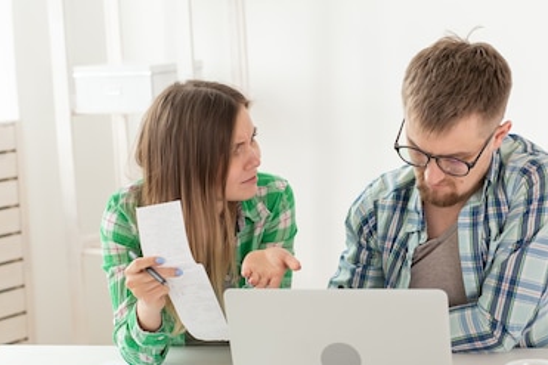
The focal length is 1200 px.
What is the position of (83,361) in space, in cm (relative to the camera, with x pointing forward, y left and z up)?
(211, 33, -31)

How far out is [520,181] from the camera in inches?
82.4

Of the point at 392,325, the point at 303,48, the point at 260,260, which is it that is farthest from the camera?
the point at 303,48

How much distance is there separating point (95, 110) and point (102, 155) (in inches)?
20.9

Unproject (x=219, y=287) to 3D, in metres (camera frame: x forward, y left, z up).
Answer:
(2.17, 0.10, -0.19)

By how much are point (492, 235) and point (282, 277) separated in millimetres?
372

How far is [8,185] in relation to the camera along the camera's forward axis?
3.82 meters

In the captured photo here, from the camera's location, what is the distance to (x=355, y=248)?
2277 millimetres

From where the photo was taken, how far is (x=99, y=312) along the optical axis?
14.1ft

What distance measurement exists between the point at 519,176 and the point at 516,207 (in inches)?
2.3

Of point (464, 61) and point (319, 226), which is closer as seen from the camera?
point (464, 61)

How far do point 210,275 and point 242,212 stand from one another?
0.16 m

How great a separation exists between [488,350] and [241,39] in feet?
6.55

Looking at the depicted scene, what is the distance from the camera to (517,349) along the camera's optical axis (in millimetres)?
2024

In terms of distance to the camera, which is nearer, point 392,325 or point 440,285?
point 392,325

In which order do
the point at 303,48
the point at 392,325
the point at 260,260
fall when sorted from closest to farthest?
the point at 392,325, the point at 260,260, the point at 303,48

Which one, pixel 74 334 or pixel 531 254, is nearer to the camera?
pixel 531 254

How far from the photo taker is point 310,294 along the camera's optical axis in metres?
1.60

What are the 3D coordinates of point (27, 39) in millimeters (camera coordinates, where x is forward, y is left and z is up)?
(3968, 806, 468)

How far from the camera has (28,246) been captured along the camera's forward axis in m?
3.90

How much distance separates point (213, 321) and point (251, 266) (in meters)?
0.11

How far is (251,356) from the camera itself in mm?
1660

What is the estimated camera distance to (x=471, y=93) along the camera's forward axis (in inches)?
81.7
